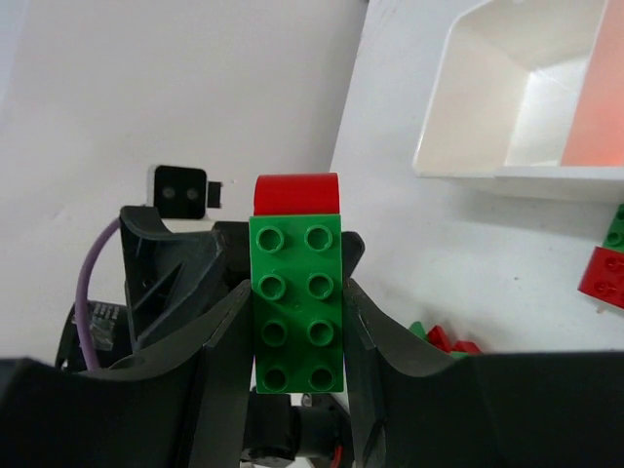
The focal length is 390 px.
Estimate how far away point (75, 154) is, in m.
0.646
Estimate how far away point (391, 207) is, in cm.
52.3
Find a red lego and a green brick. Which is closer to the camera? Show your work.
Red lego: pixel (603, 278), depth ≈ 23.6 cm
Green brick: pixel (295, 251), depth ≈ 12.9 cm
Depths: 12.9 < 23.6
Closer to the camera: green brick
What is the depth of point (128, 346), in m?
0.276
